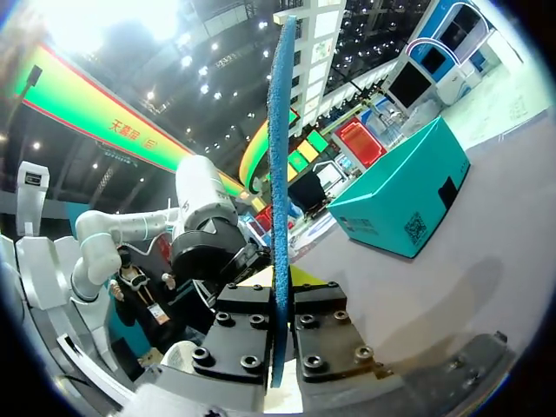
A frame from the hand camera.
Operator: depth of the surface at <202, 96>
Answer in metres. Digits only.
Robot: 4.9
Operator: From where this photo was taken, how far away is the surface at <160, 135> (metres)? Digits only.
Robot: 4.9
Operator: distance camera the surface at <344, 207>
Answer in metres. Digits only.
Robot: 0.4
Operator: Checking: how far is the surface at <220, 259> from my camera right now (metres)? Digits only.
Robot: 0.2
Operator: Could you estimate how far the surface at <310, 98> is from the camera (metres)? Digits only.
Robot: 7.5
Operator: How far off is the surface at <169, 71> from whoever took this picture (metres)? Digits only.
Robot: 3.5
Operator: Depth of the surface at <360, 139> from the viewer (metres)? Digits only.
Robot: 6.9
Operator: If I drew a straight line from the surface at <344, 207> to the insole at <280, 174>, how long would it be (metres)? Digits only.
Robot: 0.4
